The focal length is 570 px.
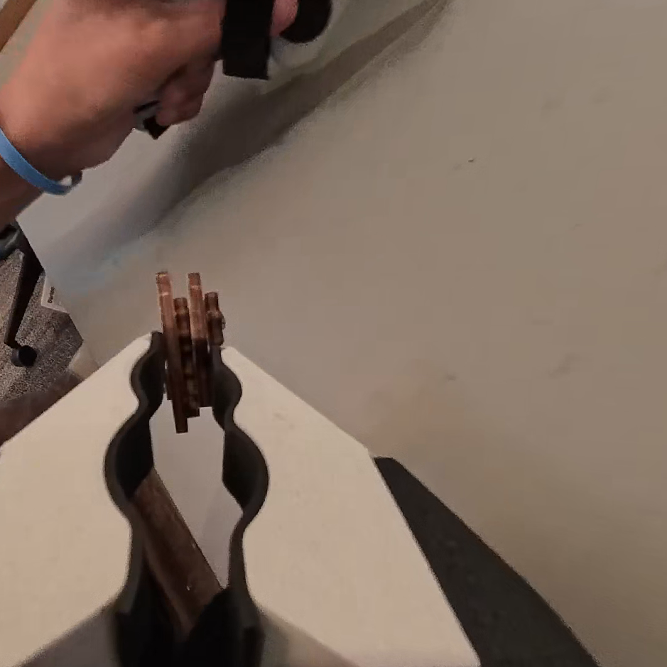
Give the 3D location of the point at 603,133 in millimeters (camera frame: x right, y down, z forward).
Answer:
(82, -62, 223)

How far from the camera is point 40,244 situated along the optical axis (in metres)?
0.394

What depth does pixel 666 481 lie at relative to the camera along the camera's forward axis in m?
0.164

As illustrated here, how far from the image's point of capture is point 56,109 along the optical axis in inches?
10.96

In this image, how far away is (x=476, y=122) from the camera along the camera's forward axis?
25.2 cm

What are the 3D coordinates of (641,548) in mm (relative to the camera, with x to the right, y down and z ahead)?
(73, 54, 158)

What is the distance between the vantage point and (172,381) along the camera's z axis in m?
0.141

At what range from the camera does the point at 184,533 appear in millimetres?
219

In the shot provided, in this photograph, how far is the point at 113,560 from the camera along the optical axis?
2.70 inches

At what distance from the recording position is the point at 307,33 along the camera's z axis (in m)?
0.289

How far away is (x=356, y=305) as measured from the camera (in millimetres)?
234

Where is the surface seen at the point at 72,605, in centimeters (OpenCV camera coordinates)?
(-3.2, 3.3, 6.1)
